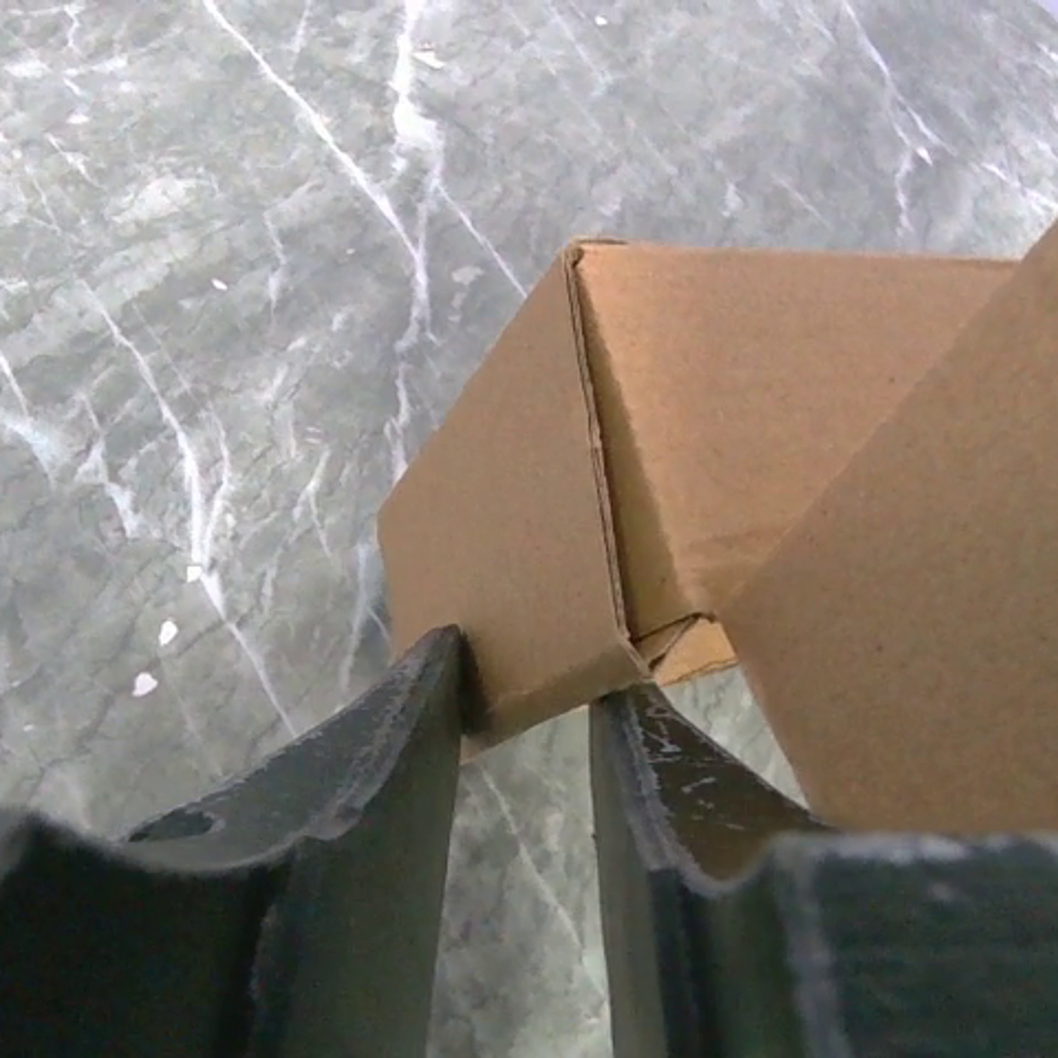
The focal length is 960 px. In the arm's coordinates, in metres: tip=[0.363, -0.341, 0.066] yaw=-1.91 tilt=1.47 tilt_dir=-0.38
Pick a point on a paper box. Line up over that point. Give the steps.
Paper box: at (688, 380)
Spot straight below the gripper: (527, 646)
Error right in the picture ≈ 0.008 m
Error up in the picture ≈ 0.020 m
Picture right, in the arm's axes = (cos(yaw), sin(yaw)) = (cos(-1.91), sin(-1.91)) = (-0.333, -0.943)
Picture up, in the arm's axes = (-sin(yaw), cos(yaw)) = (0.943, -0.333)
Move = error right × picture right + error up × picture up = 0.008 × (-0.333, -0.943) + 0.020 × (0.943, -0.333) = (0.016, -0.014) m
New position = tip + move = (0.363, -0.341) + (0.016, -0.014) = (0.379, -0.355) m
Distance to move = √(0.016² + (-0.014)²) = 0.021 m
Already lined up (within 0.02 m)? 0.021 ≥ 0.02, so no
